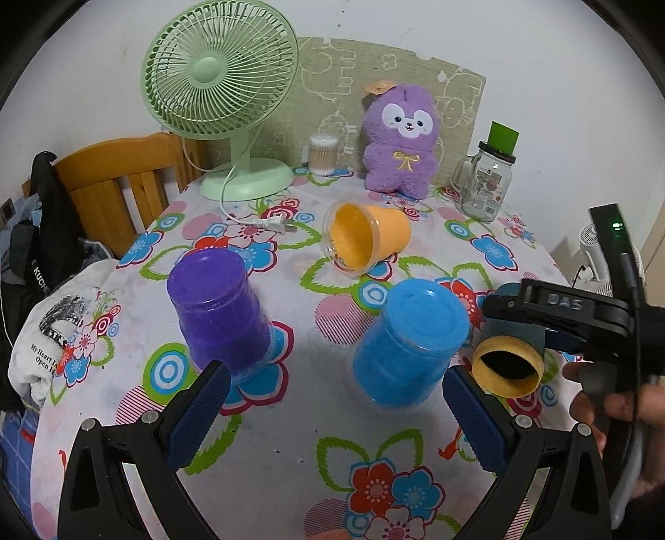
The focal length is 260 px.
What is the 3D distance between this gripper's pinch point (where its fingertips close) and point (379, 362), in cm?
3.3

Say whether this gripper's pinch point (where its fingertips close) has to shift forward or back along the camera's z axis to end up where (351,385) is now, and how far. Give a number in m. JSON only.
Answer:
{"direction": "forward", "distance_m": 0.053}

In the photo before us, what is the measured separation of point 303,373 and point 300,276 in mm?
107

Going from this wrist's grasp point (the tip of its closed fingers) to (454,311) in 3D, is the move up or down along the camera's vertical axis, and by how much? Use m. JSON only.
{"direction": "up", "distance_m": 0.022}

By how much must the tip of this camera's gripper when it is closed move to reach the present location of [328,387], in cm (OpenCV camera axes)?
(-0.5, 3.8, 5.1)

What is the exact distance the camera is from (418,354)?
0.125 meters

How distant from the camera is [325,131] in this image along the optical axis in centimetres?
43.8

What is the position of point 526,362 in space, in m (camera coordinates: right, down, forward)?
(0.171, 0.065, 0.175)

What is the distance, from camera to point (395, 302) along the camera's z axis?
13.9cm

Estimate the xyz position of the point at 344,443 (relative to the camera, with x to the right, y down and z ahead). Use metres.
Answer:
(0.007, 0.105, 0.152)

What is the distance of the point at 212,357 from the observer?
15.6 cm

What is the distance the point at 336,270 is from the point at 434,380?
0.526 feet

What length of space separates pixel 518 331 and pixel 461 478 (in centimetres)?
12.3

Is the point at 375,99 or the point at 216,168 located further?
the point at 216,168

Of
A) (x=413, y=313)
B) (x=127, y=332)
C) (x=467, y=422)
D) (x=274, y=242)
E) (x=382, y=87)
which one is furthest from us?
(x=382, y=87)

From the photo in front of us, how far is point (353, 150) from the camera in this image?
465 millimetres

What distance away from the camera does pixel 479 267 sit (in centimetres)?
30.4

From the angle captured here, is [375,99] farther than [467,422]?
Yes

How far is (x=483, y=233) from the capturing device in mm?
375

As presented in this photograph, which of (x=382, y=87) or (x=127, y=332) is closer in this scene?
(x=127, y=332)

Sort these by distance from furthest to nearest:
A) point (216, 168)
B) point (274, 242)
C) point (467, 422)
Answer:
point (216, 168) > point (274, 242) > point (467, 422)

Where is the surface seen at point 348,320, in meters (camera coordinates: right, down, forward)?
(0.012, 0.027, 0.227)

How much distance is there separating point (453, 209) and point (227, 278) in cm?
42.0

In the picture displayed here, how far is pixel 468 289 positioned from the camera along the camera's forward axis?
0.888 ft

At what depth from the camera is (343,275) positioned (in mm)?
267

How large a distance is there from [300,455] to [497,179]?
468mm

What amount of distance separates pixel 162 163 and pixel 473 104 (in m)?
0.675
